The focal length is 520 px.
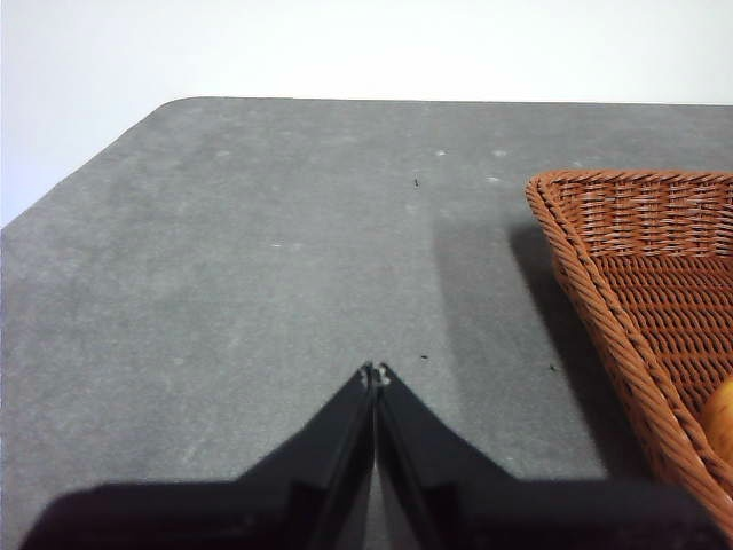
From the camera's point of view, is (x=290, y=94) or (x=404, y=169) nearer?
(x=404, y=169)

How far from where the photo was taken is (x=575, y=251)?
0.28 metres

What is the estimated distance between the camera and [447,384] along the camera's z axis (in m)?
0.29

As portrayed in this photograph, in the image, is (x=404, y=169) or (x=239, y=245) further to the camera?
(x=404, y=169)

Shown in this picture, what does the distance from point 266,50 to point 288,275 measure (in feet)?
1.49

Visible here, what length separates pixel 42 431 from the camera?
261 millimetres

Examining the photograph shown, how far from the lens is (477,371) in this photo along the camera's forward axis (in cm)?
29.6

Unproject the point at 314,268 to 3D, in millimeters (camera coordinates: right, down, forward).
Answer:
(-45, -5, 384)

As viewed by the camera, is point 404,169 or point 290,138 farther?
point 290,138

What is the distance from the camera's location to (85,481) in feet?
0.78

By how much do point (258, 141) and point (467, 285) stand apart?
348 mm

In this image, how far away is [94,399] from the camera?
0.914ft

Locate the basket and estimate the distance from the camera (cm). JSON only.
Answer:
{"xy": [640, 297], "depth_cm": 34.0}

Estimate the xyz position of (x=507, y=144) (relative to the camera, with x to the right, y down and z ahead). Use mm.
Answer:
(152, -150, 596)

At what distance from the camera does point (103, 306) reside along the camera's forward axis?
0.34 m

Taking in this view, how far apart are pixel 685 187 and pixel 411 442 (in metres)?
0.37

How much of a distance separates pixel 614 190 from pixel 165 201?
374 millimetres

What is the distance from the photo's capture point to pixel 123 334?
32.2 centimetres
